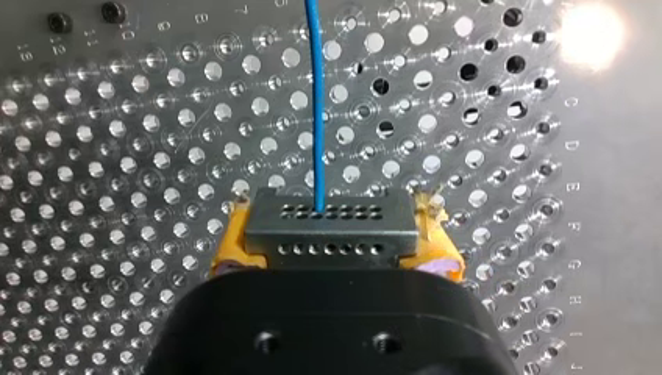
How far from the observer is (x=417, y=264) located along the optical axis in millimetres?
117

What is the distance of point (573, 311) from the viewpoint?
0.793 feet

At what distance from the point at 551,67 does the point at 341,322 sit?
18.1 centimetres

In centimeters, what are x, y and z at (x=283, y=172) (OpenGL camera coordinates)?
(-2.4, 1.1, -24.4)

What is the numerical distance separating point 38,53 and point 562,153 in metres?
0.268

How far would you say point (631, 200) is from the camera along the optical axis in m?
0.220

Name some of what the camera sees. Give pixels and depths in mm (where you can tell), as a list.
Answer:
- blue cable [317,94]
- dark grey connector [328,224]: 120 mm

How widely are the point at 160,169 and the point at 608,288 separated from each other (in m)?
0.240

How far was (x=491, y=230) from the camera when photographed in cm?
23.6

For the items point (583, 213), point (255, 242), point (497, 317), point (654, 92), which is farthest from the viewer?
point (497, 317)

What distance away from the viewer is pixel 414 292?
8.2 centimetres

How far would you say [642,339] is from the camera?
24.0 cm

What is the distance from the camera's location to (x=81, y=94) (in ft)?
0.813

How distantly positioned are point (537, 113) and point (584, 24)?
0.134 ft

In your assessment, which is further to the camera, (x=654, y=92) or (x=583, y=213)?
(x=583, y=213)

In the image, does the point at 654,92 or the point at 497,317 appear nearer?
the point at 654,92

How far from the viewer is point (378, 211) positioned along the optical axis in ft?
0.414

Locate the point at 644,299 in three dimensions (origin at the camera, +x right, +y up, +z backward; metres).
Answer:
(0.157, -0.053, -0.234)
